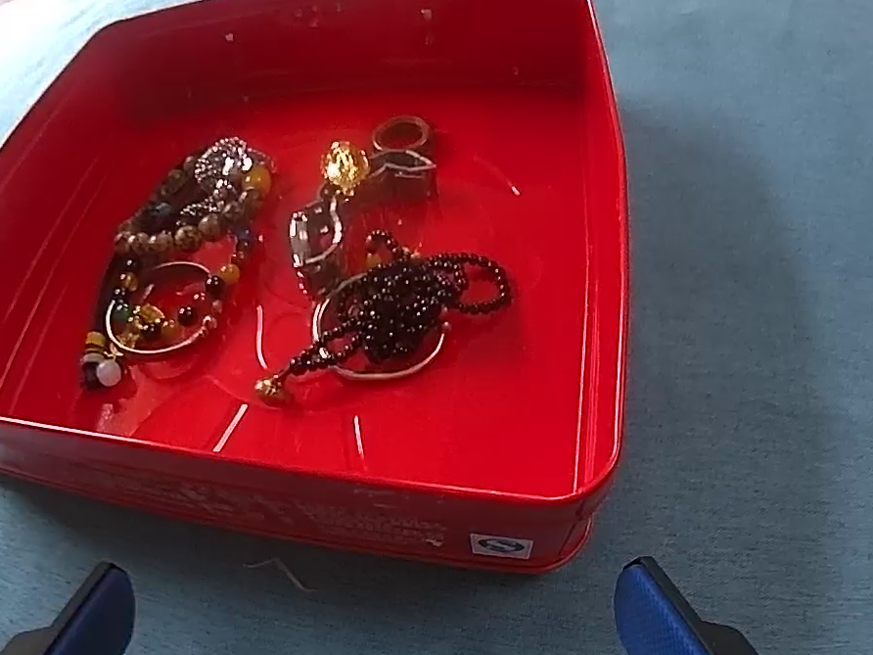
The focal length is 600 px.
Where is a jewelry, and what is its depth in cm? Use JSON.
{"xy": [398, 306], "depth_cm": 19.4}
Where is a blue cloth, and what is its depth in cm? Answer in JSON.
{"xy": [839, 254], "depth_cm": 18.6}
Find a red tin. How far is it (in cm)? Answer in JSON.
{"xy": [484, 457], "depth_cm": 18.3}
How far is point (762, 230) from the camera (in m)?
0.198
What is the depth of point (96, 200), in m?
0.283
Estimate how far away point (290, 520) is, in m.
0.154
